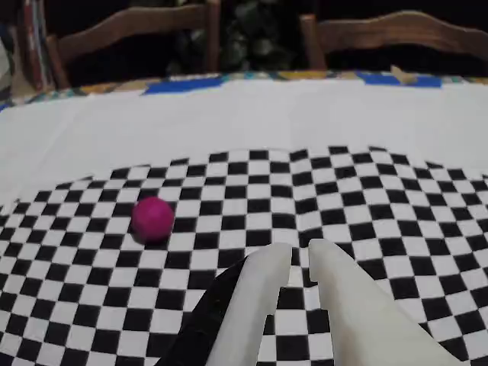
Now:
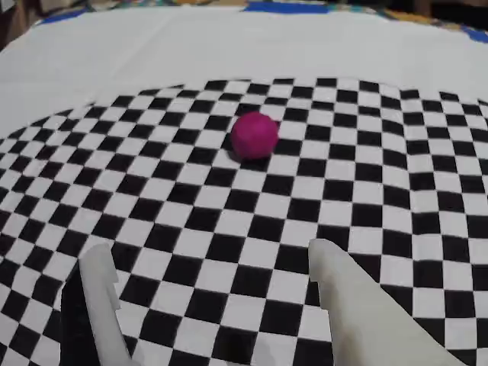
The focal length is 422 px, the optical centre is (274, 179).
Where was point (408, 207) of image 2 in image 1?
[298, 264]
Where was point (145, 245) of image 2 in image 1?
[73, 323]
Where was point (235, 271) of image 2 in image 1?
[148, 336]
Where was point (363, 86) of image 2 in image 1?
[253, 155]
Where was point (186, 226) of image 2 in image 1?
[104, 304]
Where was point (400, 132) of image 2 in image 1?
[289, 194]
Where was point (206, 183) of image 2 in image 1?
[117, 265]
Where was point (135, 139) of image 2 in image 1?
[56, 231]
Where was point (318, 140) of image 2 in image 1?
[211, 215]
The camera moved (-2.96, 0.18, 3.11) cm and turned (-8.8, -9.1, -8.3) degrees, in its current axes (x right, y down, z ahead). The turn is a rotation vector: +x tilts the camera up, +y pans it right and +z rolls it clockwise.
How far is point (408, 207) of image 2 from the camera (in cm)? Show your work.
In image 1: (298, 264)
Lens distortion: too large to triangulate
Depth by eye ≈ 26.2 cm
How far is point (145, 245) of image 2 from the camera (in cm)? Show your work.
In image 1: (73, 323)
Lens distortion: too large to triangulate
Depth by eye ≈ 24.2 cm
